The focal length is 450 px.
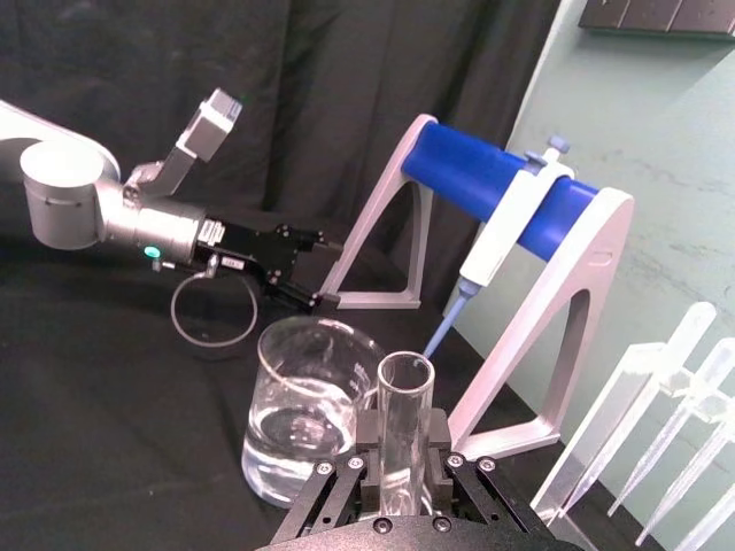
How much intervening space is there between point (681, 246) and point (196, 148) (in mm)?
682

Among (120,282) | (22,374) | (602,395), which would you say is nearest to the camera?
(602,395)

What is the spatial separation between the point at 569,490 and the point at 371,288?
16.34 inches

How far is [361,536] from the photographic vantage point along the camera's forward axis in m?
0.094

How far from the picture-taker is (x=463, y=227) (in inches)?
40.53

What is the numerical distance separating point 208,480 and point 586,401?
2.282ft

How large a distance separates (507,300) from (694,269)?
1.188 ft

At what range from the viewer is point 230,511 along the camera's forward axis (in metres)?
0.328

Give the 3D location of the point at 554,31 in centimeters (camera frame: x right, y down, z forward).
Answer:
(36.2, -47.4, 86.5)

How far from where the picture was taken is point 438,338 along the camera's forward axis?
431mm

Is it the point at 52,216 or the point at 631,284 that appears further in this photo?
the point at 631,284

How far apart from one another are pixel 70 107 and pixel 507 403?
0.790 metres

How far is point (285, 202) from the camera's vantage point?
0.921 m

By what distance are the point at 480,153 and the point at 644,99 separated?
0.447 m

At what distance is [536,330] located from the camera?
368 mm

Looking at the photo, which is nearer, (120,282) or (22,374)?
(22,374)

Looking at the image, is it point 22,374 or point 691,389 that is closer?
point 691,389

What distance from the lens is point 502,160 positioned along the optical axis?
0.437m

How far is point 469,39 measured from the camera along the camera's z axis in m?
0.851

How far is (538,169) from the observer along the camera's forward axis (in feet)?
1.211

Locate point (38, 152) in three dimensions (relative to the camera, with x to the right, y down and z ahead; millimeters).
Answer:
(-281, -107, 383)

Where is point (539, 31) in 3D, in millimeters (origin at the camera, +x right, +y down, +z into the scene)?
(328, -467, 853)

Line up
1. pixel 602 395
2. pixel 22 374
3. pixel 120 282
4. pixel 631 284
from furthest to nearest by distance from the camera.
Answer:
pixel 631 284 → pixel 120 282 → pixel 22 374 → pixel 602 395
